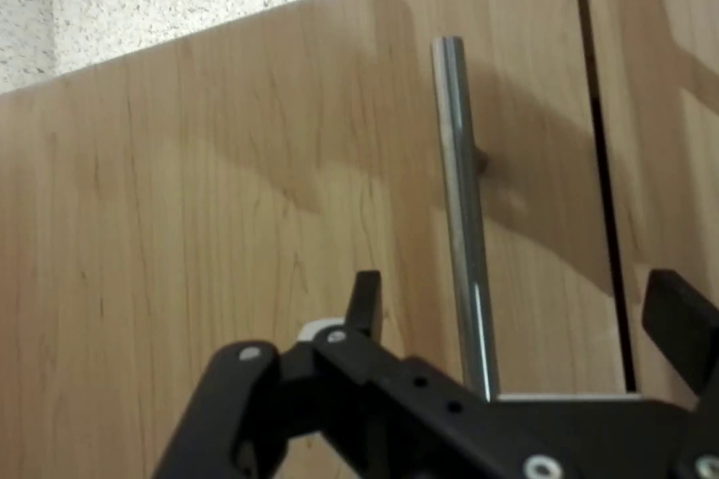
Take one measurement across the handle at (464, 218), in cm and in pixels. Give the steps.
True size ≈ 1.1 cm
Opposite edges: (447, 220), (481, 217)
Size in the image = sqrt((481 - 447)^2 + (220 - 217)^2) = 34 px
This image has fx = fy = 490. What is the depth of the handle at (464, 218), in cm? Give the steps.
Distance from the camera = focal length * true size / size in the image = 490 * 1.1 / 34 = 15.9 cm
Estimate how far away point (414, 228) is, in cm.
20.2
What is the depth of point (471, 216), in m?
0.163
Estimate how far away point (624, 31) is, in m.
0.178
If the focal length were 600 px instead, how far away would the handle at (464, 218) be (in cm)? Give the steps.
Distance from the camera = focal length * true size / size in the image = 600 * 1.1 / 34 = 19.4 cm
